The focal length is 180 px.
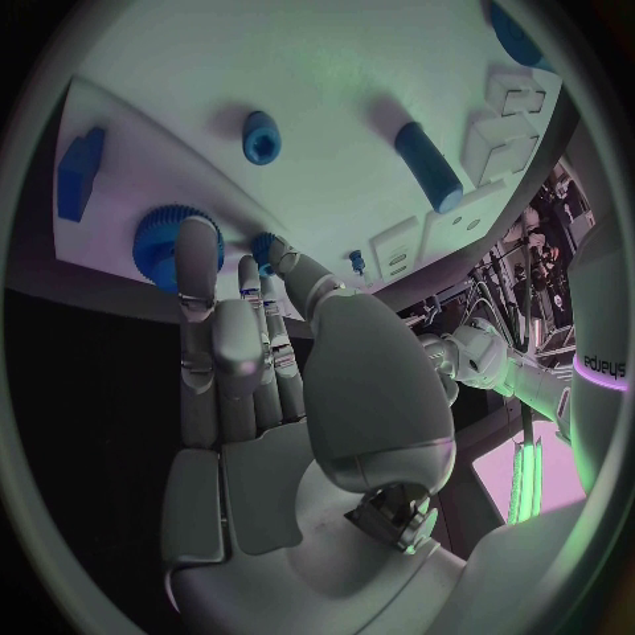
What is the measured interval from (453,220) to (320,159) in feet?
0.579

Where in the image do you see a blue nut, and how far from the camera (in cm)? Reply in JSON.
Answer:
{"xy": [261, 135], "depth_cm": 4.4}

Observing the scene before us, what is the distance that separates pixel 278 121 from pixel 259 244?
0.072m

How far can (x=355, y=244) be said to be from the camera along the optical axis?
6.54 inches

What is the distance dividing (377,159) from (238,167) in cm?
7.0

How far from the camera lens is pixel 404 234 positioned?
0.159 meters

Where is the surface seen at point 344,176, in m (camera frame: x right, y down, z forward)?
(0.018, -0.063, 0.088)

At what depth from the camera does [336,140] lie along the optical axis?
0.066 metres

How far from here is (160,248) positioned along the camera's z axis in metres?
0.076

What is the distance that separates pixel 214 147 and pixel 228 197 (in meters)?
0.034

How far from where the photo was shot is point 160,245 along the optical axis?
0.076 metres

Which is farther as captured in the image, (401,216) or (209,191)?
(401,216)

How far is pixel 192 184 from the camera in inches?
2.68

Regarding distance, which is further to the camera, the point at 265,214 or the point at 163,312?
the point at 163,312

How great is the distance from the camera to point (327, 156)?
73mm

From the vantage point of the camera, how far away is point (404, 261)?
0.215 m

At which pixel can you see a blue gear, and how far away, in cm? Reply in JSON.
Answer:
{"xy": [159, 244], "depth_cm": 7.5}

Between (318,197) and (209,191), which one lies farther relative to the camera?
(318,197)

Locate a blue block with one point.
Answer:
[80, 172]

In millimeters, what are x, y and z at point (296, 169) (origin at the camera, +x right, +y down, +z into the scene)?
(-8, -58, 76)
